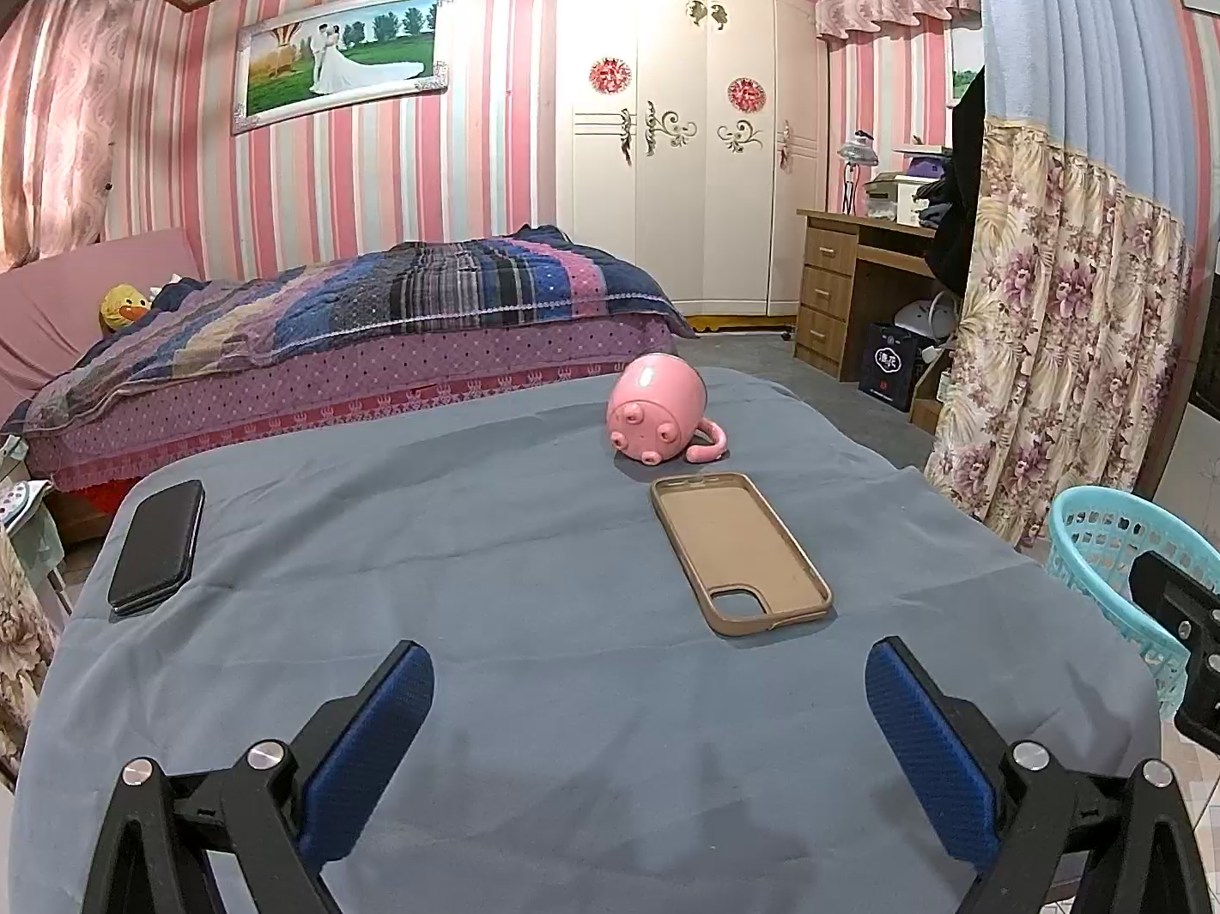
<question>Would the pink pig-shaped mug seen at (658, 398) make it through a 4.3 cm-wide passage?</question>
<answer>no</answer>
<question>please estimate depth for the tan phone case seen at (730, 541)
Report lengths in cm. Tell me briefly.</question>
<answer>Somewhere near 33.7 cm.</answer>
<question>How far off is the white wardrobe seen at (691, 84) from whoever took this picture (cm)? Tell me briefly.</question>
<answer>It's 211.9 cm away.</answer>
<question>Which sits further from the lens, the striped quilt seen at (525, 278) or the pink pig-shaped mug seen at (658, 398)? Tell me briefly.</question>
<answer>The more distant is the striped quilt.</answer>
